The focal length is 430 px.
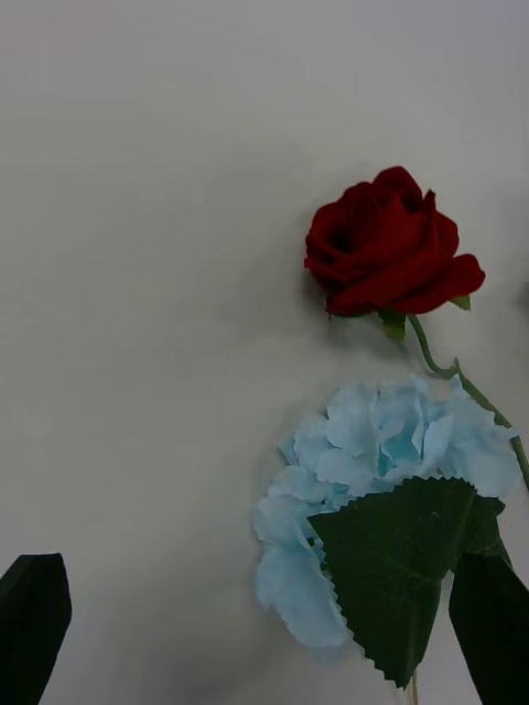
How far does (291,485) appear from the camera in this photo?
221mm

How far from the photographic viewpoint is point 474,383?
0.31 m

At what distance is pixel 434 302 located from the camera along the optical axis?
220mm

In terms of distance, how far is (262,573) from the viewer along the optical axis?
210 mm

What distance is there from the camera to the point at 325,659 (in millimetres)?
249

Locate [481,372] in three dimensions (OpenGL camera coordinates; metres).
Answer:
(0.157, -0.015, -0.309)

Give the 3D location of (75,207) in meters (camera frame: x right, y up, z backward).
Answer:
(-0.091, 0.071, -0.209)

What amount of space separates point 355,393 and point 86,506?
0.15 meters

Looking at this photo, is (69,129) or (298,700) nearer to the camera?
(69,129)

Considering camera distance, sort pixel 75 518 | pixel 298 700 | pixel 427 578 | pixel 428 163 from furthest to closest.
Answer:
pixel 428 163
pixel 298 700
pixel 75 518
pixel 427 578

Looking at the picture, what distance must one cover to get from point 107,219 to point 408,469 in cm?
18.5

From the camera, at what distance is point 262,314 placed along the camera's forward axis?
24.5 cm

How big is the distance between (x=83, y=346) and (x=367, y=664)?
0.25 meters

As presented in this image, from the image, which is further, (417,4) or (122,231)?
(417,4)

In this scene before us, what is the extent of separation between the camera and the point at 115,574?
0.21 metres

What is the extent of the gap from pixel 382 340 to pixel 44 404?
19.6 cm

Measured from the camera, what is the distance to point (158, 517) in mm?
217

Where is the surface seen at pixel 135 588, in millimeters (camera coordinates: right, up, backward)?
(-62, -116, -210)

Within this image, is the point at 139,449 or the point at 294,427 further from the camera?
the point at 294,427

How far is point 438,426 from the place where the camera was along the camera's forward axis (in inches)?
7.77

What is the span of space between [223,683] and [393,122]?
354 millimetres

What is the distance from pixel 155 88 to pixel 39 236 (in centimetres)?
10.2

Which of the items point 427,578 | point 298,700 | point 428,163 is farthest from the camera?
point 428,163
